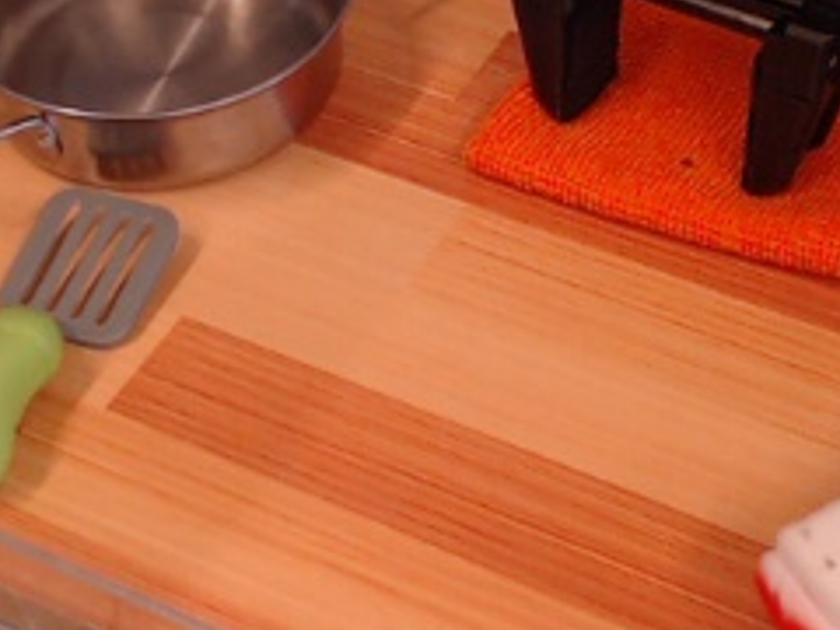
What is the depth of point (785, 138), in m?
0.474
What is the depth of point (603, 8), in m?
0.509
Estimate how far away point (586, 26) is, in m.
0.503
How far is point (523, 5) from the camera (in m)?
0.493
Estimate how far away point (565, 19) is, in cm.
49.1
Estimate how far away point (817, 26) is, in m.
0.456
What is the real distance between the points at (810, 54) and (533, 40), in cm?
7.3
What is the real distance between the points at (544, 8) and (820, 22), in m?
0.068
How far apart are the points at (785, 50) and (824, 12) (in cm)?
1.2
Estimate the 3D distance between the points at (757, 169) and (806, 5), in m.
0.044
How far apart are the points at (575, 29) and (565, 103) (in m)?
0.020
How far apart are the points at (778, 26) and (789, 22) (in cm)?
0.3
